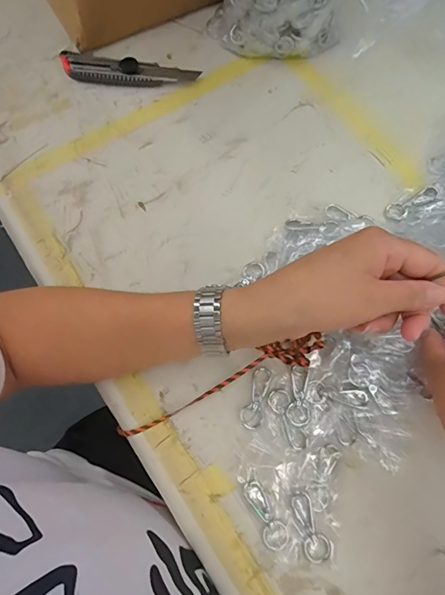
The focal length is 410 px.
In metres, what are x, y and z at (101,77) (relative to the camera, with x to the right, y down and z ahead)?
(-0.148, -0.268, 0.503)

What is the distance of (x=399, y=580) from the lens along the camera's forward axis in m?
0.34

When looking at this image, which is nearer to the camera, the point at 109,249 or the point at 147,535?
the point at 147,535

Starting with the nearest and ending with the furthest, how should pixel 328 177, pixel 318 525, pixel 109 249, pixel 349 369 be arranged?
pixel 318 525
pixel 349 369
pixel 109 249
pixel 328 177

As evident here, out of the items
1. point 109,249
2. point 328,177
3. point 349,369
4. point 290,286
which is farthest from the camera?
point 328,177

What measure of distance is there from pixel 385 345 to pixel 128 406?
0.25 m

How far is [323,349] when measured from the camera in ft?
1.31

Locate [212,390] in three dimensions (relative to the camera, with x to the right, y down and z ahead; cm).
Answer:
(-0.9, 8.7, 38.4)

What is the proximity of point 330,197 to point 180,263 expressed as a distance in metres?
0.18

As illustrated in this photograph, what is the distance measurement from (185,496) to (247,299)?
0.18 meters

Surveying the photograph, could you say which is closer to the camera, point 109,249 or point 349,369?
point 349,369

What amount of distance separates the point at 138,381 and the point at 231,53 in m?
0.44

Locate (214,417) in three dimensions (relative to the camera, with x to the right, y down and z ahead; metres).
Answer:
(-0.008, 0.111, 0.380)

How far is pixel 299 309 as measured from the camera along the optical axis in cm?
29.9

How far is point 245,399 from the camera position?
382mm

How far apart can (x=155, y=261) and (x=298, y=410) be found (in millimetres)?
205

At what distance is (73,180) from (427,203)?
1.281 feet

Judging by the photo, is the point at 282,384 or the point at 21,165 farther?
the point at 21,165

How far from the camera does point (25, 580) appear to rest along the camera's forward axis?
194mm

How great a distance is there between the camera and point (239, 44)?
0.52m

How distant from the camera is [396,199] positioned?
46.7 centimetres

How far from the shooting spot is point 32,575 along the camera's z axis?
199 millimetres

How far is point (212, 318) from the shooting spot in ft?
1.01
